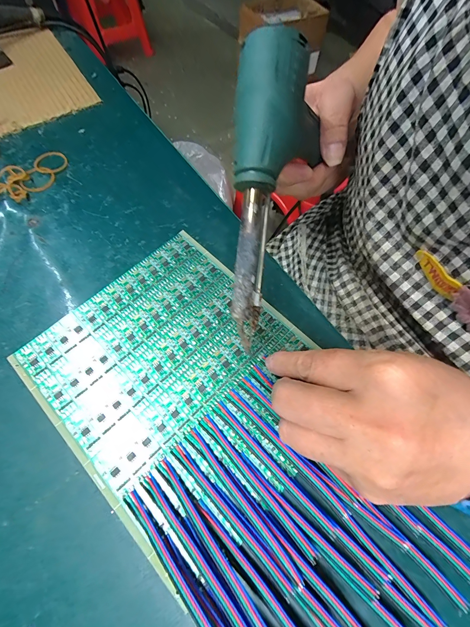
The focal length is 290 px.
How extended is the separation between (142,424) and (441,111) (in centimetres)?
24.8

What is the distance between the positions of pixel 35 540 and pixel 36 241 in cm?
22.1

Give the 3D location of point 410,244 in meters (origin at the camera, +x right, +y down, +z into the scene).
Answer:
(0.118, -0.047, 0.193)

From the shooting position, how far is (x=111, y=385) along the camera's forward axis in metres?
0.20

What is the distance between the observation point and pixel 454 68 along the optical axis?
0.14 metres

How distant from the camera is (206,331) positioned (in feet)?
0.71

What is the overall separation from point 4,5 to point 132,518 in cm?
55.8

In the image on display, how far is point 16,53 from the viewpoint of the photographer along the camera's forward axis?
0.37 m

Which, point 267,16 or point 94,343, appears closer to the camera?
point 94,343

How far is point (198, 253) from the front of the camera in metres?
0.25

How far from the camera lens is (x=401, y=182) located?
186mm

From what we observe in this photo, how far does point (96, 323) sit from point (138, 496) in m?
0.12

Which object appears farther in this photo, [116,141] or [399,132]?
[116,141]

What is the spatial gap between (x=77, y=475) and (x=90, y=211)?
21.9cm

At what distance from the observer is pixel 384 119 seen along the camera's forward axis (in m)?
0.19

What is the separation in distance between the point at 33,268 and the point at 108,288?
0.07m

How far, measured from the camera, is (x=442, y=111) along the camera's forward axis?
148 mm

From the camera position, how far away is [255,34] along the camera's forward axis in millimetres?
166

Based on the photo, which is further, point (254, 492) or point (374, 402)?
point (254, 492)

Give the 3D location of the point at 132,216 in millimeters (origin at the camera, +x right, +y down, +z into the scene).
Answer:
(-95, -91, 267)

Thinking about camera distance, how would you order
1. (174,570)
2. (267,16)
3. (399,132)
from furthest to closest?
(267,16) > (399,132) > (174,570)

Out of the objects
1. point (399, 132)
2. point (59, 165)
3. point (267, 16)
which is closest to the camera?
point (399, 132)

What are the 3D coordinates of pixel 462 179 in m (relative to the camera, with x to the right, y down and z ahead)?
(0.113, -0.067, 0.143)
